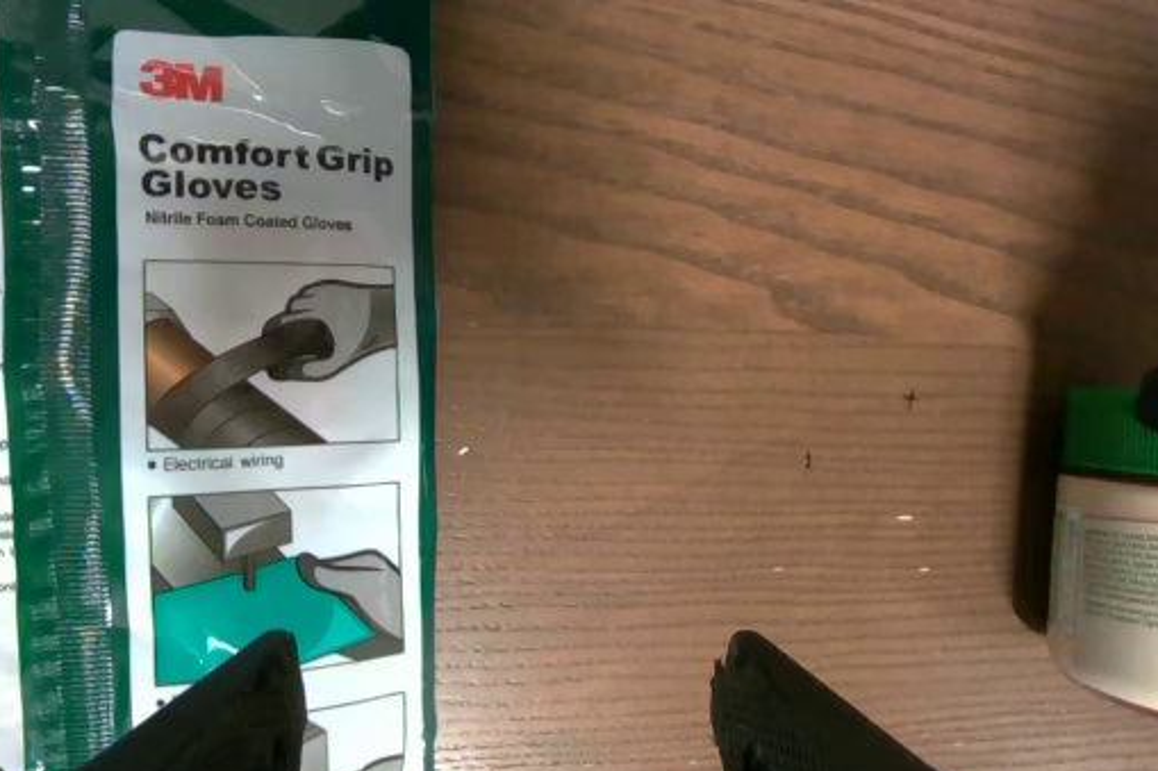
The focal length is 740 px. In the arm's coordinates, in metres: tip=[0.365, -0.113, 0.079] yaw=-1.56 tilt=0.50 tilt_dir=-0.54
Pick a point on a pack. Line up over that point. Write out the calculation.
Pack: at (217, 135)
Spot straight below the gripper: (414, 548)
Offset right in the picture ≈ -0.041 m
Offset up in the picture ≈ 0.087 m
Picture right, in the arm's axes = (cos(yaw), sin(yaw)) = (cos(-1.56), sin(-1.56)) = (0.011, -1.000)
Picture up, in the arm's axes = (-sin(yaw), cos(yaw)) = (1.000, 0.011)
Move = offset right × picture right + offset up × picture up = -0.041 × (0.011, -1.000) + 0.087 × (1.000, 0.011) = (0.087, 0.042) m
Goal = tip + move = (0.365, -0.113) + (0.087, 0.042) = (0.452, -0.071) m
Distance to move = √(0.087² + 0.042²) = 0.097 m
Lined up before moving (within 0.02 m)? 0.097 ≥ 0.02, so no
